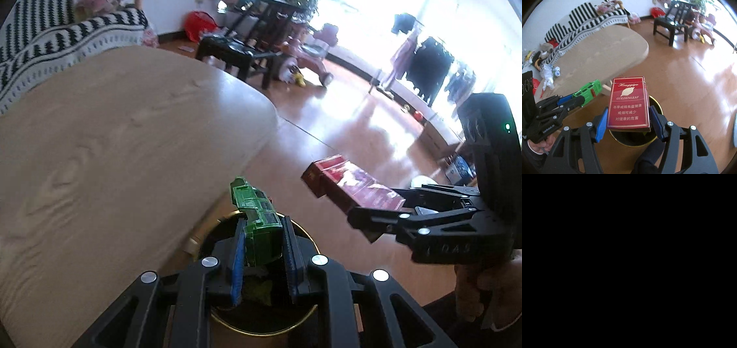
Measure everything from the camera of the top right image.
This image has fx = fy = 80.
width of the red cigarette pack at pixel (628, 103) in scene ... 2.1 inches.
